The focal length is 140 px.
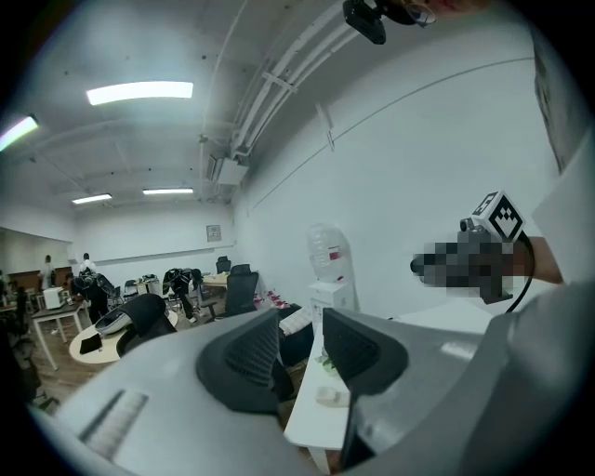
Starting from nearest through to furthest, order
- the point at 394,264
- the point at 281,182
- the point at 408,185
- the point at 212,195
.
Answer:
the point at 408,185 < the point at 394,264 < the point at 281,182 < the point at 212,195

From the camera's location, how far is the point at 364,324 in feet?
0.202

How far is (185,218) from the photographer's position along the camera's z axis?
11.869 feet

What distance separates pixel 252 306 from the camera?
1580 mm

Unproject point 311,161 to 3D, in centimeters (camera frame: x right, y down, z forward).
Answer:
(12.8, -85.4, 140.7)

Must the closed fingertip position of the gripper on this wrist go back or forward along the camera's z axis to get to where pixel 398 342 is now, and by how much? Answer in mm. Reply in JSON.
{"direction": "back", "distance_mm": 68}

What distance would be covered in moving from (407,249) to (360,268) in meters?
0.409

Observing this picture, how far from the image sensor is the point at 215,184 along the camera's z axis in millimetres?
3424

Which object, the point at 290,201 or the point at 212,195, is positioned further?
the point at 212,195

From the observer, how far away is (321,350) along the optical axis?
0.501m

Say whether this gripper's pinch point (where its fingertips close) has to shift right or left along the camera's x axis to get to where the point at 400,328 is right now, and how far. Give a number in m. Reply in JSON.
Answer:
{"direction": "right", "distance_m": 0.037}

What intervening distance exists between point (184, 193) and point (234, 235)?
2098mm

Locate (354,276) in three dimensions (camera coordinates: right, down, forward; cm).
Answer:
(47.2, 32.0, 115.2)

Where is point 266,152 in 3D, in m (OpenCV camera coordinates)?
(-0.604, -1.577, 2.246)

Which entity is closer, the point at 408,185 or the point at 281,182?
the point at 408,185

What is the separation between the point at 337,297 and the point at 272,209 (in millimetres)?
1675

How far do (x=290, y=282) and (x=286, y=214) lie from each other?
0.975 m

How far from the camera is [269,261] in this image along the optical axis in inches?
98.73

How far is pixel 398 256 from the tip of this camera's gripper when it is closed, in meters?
1.002

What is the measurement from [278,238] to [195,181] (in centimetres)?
321.6

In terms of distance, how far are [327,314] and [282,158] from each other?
7.119ft

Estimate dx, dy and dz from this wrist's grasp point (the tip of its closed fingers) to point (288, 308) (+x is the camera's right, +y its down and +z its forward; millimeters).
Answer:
(-137, 724, 1387)

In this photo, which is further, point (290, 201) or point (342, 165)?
point (290, 201)

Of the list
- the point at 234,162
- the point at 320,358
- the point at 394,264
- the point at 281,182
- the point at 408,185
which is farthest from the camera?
the point at 234,162

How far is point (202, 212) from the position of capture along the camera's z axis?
3971 millimetres

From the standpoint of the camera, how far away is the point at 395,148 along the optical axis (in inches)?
29.81

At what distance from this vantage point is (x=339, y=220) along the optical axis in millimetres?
1223
